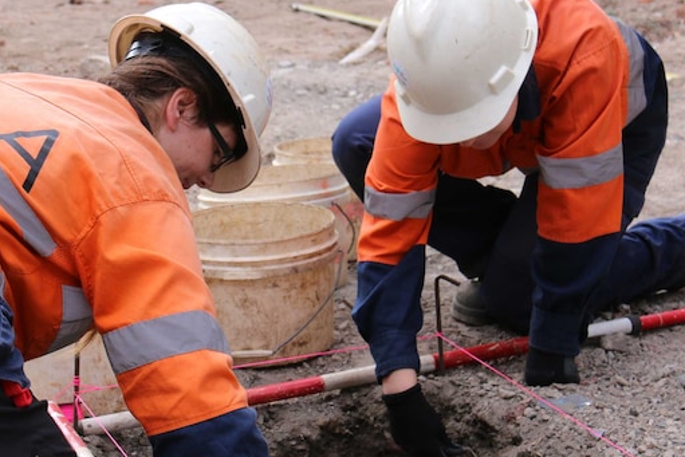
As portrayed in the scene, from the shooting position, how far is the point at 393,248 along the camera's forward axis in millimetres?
2883

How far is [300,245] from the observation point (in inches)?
126

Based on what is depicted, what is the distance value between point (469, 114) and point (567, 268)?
50cm

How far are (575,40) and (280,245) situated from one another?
41.0 inches

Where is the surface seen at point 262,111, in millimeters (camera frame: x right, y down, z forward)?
(-162, -235, 2123)

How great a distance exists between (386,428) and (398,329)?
46 cm

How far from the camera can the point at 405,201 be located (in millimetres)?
2867

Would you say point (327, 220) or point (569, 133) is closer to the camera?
point (569, 133)

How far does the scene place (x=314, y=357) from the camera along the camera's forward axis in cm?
338

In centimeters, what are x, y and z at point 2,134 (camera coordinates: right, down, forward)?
(-57, -16, 174)

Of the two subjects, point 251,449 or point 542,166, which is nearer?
point 251,449

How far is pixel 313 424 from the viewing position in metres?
3.14

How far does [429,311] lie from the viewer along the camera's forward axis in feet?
12.0

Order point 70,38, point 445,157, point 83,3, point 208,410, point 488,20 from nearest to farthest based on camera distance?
1. point 208,410
2. point 488,20
3. point 445,157
4. point 70,38
5. point 83,3

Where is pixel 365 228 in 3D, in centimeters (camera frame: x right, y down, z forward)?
(6, 0, 293)

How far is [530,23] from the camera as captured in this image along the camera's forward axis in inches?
104

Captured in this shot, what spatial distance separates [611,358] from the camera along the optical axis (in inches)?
125

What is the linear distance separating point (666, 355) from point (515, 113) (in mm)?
948

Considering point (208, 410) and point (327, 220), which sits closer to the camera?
point (208, 410)

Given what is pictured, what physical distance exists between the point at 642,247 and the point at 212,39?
1.87 metres

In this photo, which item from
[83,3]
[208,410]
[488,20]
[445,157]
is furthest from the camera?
[83,3]

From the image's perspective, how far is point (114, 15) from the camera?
8.99 meters

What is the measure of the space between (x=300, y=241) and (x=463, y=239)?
57 centimetres
